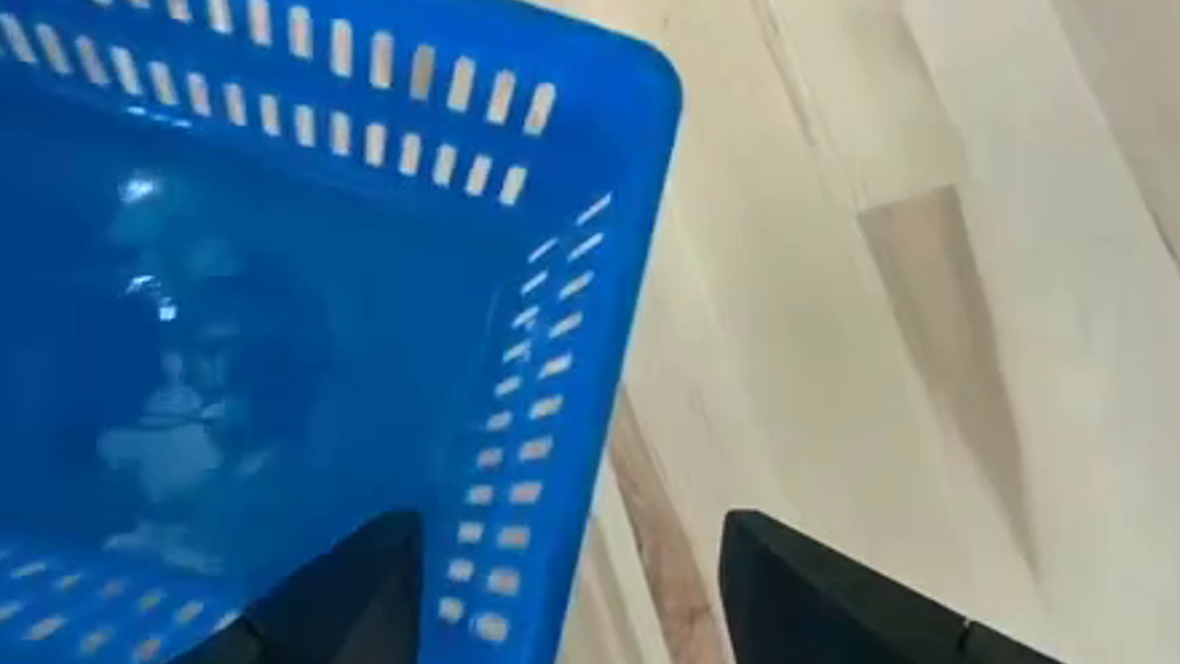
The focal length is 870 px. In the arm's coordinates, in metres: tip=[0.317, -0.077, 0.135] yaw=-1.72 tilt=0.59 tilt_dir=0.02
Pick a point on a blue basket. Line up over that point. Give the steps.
Blue basket: pixel (156, 196)
Spot straight below the gripper: (602, 586)
Offset right in the image ≈ -0.128 m
Offset up in the image ≈ 0.111 m
Image right, in the arm's axes = (cos(yaw), sin(yaw)) = (cos(-1.72), sin(-1.72)) = (-0.149, -0.989)
Image up, in the arm's axes = (-sin(yaw), cos(yaw)) = (0.989, -0.149)
Move = offset right * image right + offset up * image up = -0.128 * (-0.149, -0.989) + 0.111 * (0.989, -0.149) = (0.129, 0.110) m
Target = tip + move = (0.317, -0.077) + (0.129, 0.110) = (0.446, 0.033) m
Distance to move = sqrt(0.129^2 + 0.110^2) = 0.170 m
Lined up before moving (within 0.02 m)? 0.170 >= 0.02, so no
